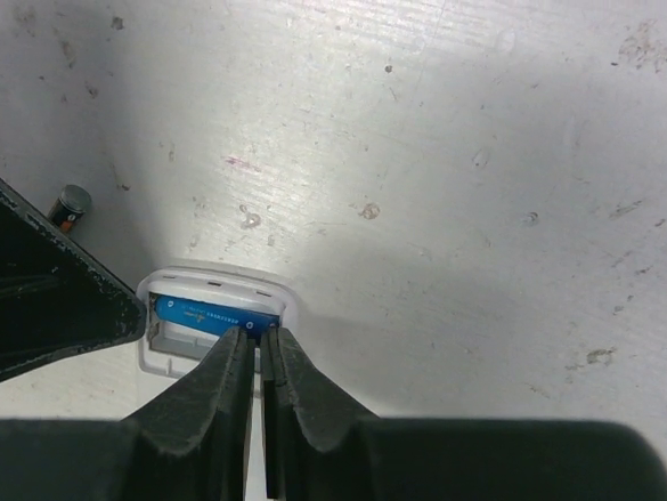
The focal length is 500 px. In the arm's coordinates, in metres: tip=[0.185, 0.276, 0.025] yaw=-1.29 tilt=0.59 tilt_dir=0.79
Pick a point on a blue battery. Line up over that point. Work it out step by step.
Blue battery: pixel (210, 316)
Going straight down, the gripper lands at: (264, 320)
Gap right in the picture ≈ -0.016 m
Gap up in the picture ≈ 0.001 m
Picture right, in the arm's axes = (cos(yaw), sin(yaw)) = (cos(-1.29), sin(-1.29)) = (0.277, -0.961)
Picture up, in the arm's axes = (-sin(yaw), cos(yaw)) = (0.961, 0.277)
Move = gap right * picture right + gap up * picture up = -0.016 * (0.277, -0.961) + 0.001 * (0.961, 0.277) = (-0.003, 0.016) m
New position = tip + move = (0.185, 0.276) + (-0.003, 0.016) = (0.182, 0.292) m
Length of the move = sqrt((-0.003)^2 + 0.016^2) = 0.016 m
Lined up already (within 0.02 m)? 0.016 < 0.02, so yes
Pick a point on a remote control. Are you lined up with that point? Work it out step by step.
Remote control: pixel (213, 280)
Going straight down, the gripper lands at: (264, 320)
Gap right in the picture ≈ -0.020 m
Gap up in the picture ≈ 0.009 m
Picture right, in the arm's axes = (cos(yaw), sin(yaw)) = (cos(-1.29), sin(-1.29)) = (0.277, -0.961)
Picture up, in the arm's axes = (-sin(yaw), cos(yaw)) = (0.961, 0.277)
Move = gap right * picture right + gap up * picture up = -0.020 * (0.277, -0.961) + 0.009 * (0.961, 0.277) = (0.003, 0.022) m
New position = tip + move = (0.185, 0.276) + (0.003, 0.022) = (0.188, 0.298) m
Length of the move = sqrt(0.003^2 + 0.022^2) = 0.022 m
Lined up (within 0.02 m)? 0.022 >= 0.02, so no
